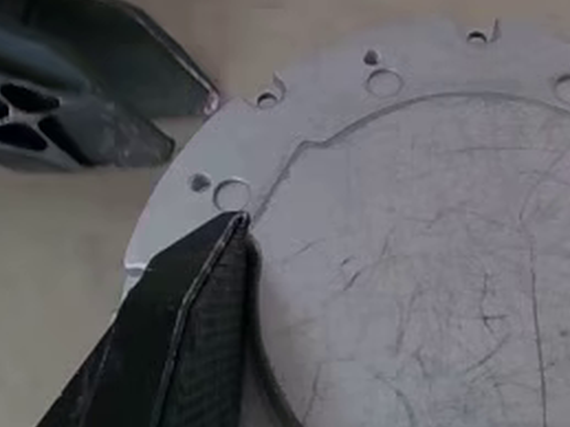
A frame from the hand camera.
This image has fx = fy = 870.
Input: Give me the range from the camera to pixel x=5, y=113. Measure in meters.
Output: The camera is 0.174m from pixel x=5, y=113.
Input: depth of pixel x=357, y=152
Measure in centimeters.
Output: Its depth is about 10.8cm.
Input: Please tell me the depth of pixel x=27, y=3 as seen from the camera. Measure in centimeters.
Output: Its depth is about 20.8cm.
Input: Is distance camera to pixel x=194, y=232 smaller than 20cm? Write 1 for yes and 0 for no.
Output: 1
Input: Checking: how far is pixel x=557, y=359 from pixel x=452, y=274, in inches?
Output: I'd say 0.6in.
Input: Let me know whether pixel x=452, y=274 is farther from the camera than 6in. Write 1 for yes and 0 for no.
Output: 0
